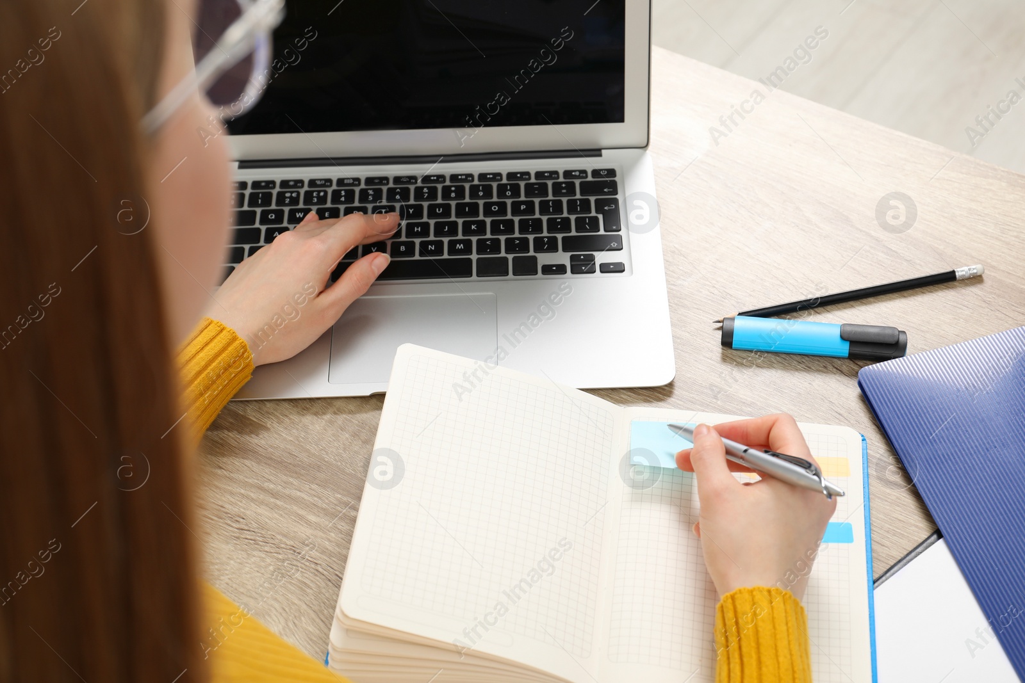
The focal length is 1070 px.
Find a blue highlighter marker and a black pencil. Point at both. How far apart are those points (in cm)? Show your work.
Blue highlighter marker: pixel (813, 338), depth ≈ 68.7 cm
Black pencil: pixel (863, 292), depth ≈ 71.0 cm
Offset in the image plane ≈ 5.1 cm
Depth offset = 71.0 - 68.7 = 2.3 cm
Distance = sqrt(offset in the image plane^2 + depth offset^2) = sqrt(5.1^2 + 2.3^2) = 5.6 cm
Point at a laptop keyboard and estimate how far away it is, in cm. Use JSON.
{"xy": [451, 220], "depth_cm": 73.8}
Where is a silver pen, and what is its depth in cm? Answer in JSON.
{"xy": [772, 464], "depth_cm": 60.6}
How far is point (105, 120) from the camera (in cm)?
34.8
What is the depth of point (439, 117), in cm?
74.5
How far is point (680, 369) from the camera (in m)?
0.690
